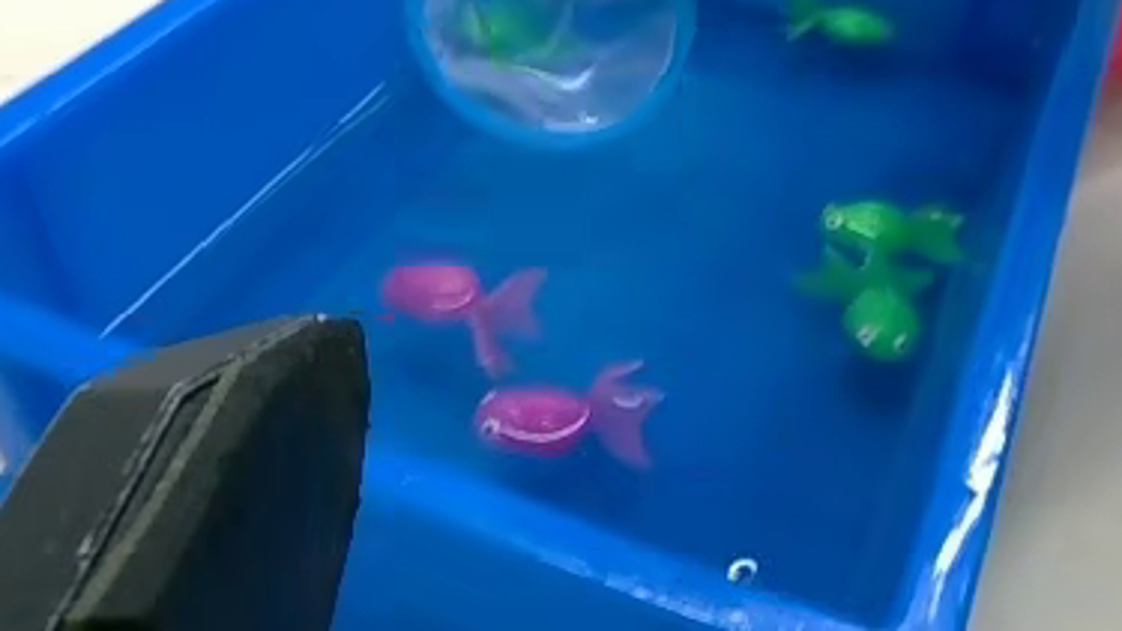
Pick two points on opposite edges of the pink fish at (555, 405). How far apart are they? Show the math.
Physical size ≈ 3.5 cm
Edges: (482, 397), (645, 416)
Size in the image = √((645 − 482)² + (416 − 397)²) = 164 px
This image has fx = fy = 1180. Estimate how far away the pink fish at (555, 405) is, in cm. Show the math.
Depth = focal length × physical size / size in the image = 1180 × 3.5 / 164 = 25.2 cm
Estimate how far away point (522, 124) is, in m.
0.28
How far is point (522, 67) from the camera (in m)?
0.29
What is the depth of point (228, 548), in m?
0.07
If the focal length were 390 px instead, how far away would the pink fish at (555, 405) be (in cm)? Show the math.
Depth = focal length × physical size / size in the image = 390 × 3.5 / 164 = 8.3 cm
